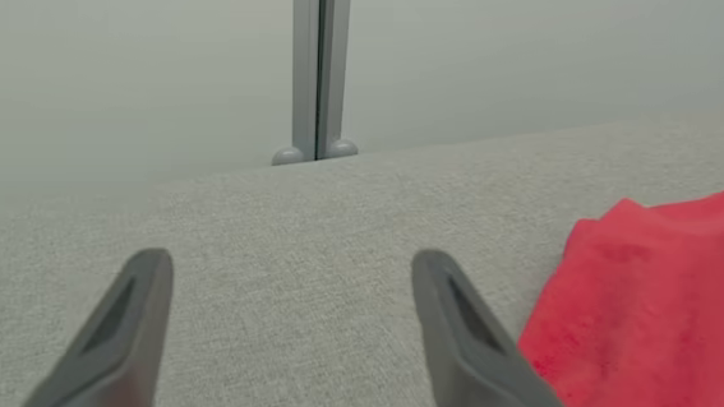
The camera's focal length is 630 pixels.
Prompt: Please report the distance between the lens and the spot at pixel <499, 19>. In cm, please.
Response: roughly 76.3 centimeters

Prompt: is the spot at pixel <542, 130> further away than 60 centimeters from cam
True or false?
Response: true

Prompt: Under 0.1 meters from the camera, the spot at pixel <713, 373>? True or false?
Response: false

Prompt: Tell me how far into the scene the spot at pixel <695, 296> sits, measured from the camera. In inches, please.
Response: roughly 10.1 inches

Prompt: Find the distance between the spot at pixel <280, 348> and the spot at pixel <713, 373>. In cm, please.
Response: roughly 16.0 centimeters

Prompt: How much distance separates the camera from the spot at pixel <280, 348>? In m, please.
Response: roughly 0.260 meters

